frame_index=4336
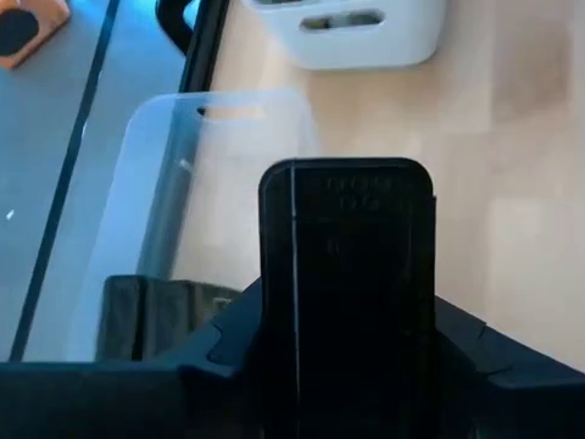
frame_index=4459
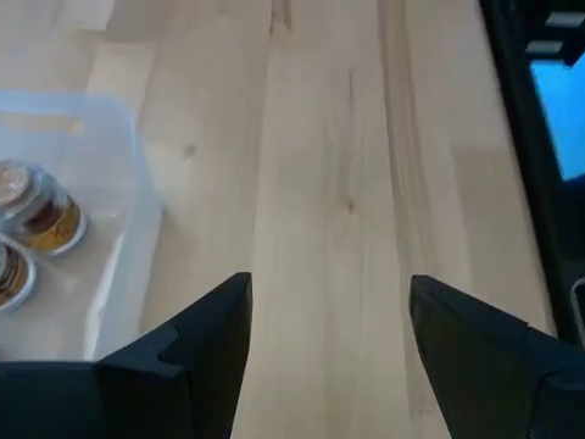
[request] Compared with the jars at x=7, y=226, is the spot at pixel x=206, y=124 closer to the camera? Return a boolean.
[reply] false
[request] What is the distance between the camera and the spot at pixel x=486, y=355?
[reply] 7.0 cm
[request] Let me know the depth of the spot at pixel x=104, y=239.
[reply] 25.3 cm
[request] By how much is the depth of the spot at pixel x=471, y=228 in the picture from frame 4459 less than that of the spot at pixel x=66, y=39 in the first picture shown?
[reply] 161.8 cm
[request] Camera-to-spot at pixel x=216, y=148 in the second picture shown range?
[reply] 28.5 cm
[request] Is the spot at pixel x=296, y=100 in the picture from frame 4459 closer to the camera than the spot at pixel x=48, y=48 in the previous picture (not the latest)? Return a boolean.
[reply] true
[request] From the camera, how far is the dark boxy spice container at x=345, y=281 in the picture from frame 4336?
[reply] 7.1 cm
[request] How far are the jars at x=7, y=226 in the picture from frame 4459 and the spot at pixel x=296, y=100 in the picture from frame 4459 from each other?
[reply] 20.7 cm
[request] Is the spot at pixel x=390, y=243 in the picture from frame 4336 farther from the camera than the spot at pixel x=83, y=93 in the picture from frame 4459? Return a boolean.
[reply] false
